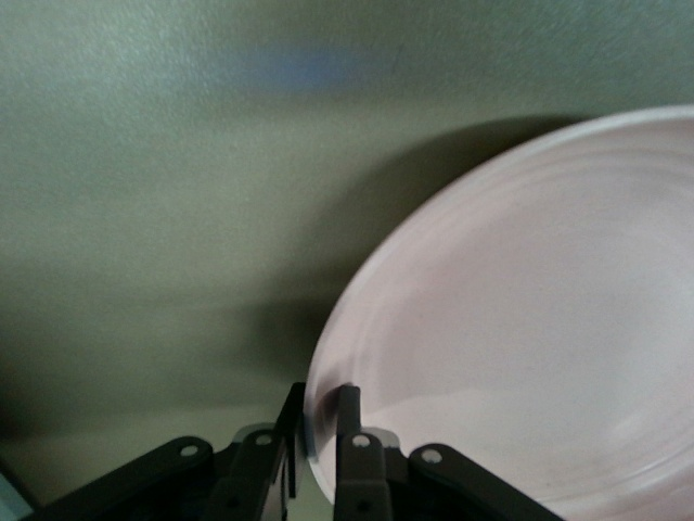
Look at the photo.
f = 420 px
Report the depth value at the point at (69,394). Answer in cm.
16.6
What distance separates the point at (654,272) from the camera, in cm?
14.4
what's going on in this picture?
a black gripper has its fingers on either side of the edge of a pale pinkish plate, over a plain greenish-grey surface.
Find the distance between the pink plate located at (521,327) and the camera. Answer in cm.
15.2
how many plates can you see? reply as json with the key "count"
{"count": 1}
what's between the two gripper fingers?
the rim of the pale pink plate
